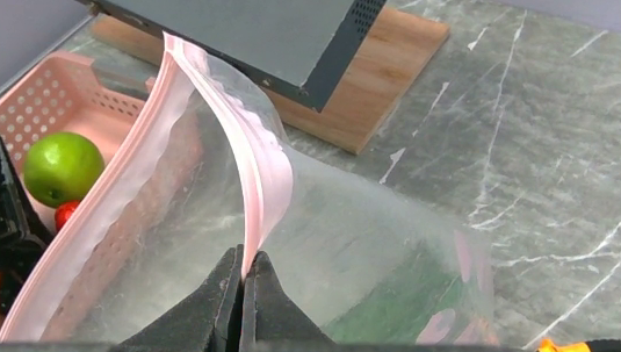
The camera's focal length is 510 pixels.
Ranking the surface at <599, 307> and the surface at <535, 16> by distance from the camera, which comes out farther? the surface at <535, 16>
How far is it from the surface at <535, 16> over to the surface at <518, 263>? (in cm) 34.6 cm
Judging by depth only, is the surface at <63, 1> nearer to the viewer than the surface at <71, 160>? (yes/no) no
What's the depth to the surface at <462, 98>? (in cm) 58.1 cm
How far does the surface at <518, 263> lie from the point of view of this shot? (in cm) 45.8 cm
What distance separates the surface at <564, 133> from the camera? (in cm) 54.1 cm
